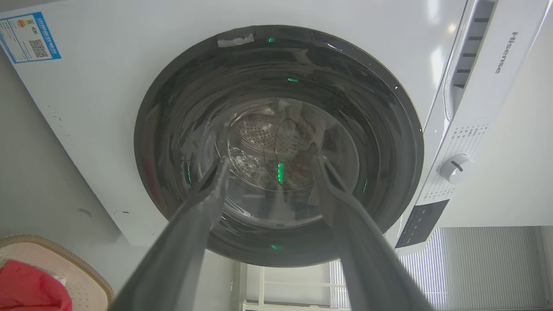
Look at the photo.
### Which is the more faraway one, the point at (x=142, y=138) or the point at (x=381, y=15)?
The point at (x=142, y=138)

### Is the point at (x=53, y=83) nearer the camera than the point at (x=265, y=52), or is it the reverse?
The point at (x=265, y=52)

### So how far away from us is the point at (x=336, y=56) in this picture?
27.6 cm

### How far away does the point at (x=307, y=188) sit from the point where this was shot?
47.8 cm

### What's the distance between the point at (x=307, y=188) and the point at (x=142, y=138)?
34.1 cm

